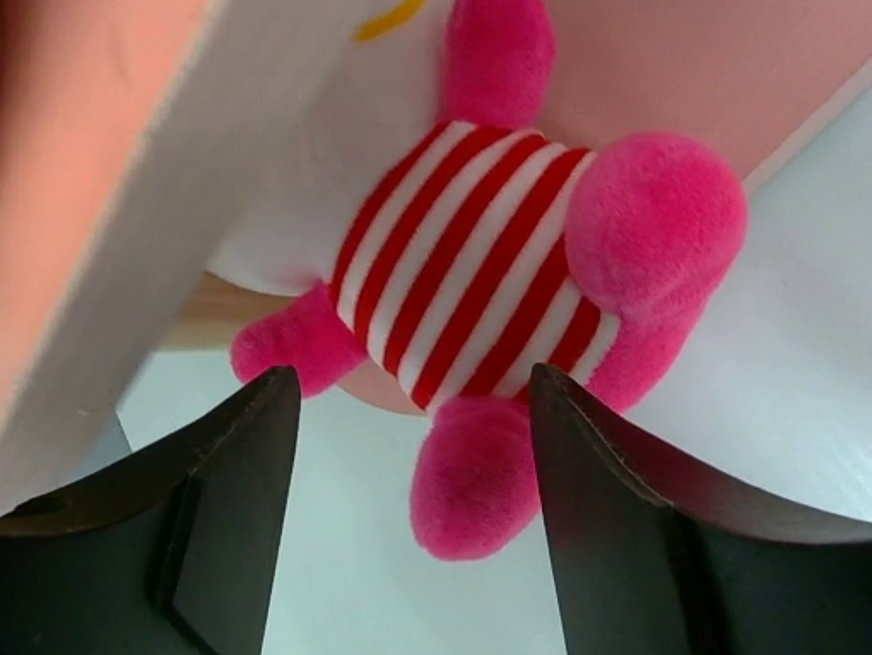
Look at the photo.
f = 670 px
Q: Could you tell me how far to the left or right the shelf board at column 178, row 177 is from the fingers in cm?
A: 2 cm left
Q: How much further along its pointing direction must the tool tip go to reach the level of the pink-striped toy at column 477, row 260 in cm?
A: 3 cm
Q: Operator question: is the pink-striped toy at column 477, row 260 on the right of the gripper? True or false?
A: true
